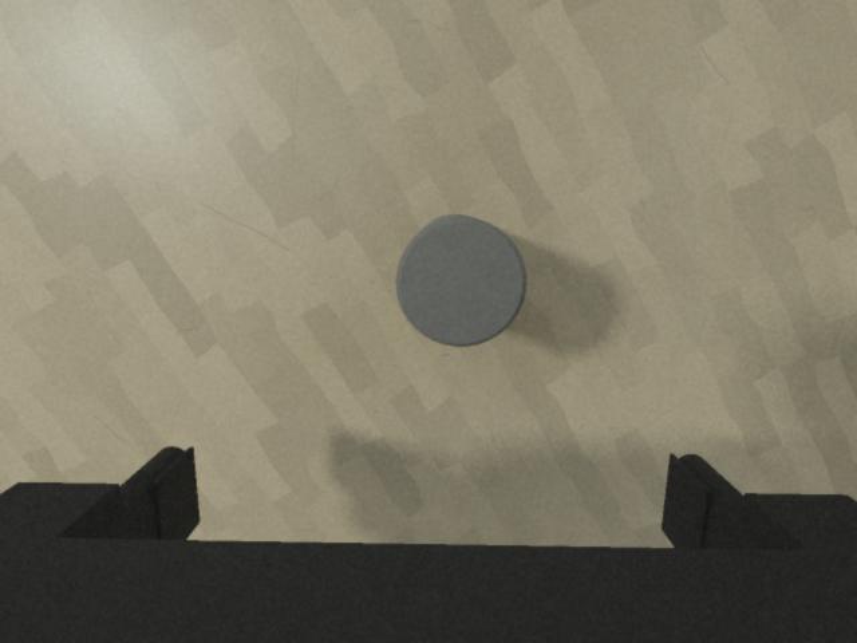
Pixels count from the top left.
Prompt: Left or right: which way must the jaws travel to line up with the point at (530, 162)?
Response: Right.

Prompt: Would the jaws have to travel up or down in the wrist-cam image to be aimed directly at the cylinder?
Response: Up.

Prompt: Up-down offset from the TCP line to the point at (275, 215), per the wrist camera in inches?
Response: 2.4 in up.

Prompt: Quick one: depth of the cylinder in inches?
Response: 4.0 in.

Prompt: What direction, left or right, puts the gripper in line with the point at (498, 450)?
Response: Right.

Prompt: Do we move right or left to line up with the point at (275, 215)?
Response: Left.

